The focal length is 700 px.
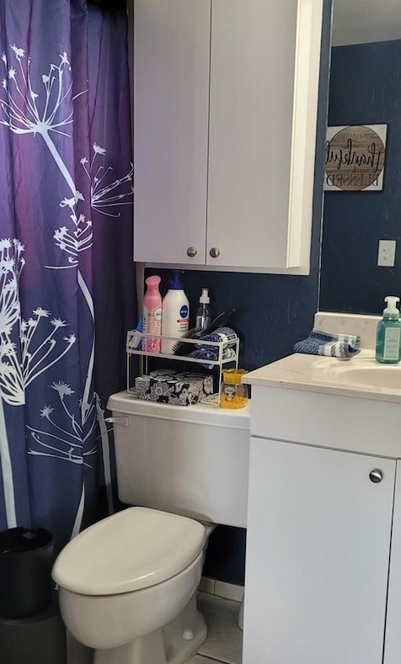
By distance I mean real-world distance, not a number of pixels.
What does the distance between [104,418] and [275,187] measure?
3.13 feet

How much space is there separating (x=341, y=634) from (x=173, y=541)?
0.51 m

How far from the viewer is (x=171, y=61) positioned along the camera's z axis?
2.15 meters

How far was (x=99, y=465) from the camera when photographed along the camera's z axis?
2.39m

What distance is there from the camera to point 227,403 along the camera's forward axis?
215cm

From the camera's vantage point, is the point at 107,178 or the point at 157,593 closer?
the point at 157,593

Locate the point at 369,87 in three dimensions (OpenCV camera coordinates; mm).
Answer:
(493, -715, 2025)

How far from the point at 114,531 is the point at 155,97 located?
4.38 feet

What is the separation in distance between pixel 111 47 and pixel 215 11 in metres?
0.37

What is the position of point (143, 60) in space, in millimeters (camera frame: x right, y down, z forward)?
(-180, -861, 2195)

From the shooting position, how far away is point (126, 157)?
7.68ft

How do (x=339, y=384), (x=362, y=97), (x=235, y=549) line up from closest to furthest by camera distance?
(x=339, y=384) → (x=362, y=97) → (x=235, y=549)

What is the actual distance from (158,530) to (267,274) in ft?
2.86

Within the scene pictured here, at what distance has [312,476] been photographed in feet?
5.71

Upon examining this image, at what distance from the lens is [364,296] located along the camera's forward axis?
211 cm

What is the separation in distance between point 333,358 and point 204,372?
1.68ft

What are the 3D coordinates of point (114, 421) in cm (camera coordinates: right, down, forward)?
(-28, 29, 227)

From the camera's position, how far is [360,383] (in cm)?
191

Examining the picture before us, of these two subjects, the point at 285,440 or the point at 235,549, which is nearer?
the point at 285,440

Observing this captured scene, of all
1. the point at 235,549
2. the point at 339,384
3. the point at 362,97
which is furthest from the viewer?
the point at 235,549

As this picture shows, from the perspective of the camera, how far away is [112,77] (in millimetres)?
2247

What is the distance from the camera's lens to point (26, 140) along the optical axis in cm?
193

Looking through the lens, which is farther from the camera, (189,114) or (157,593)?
(189,114)
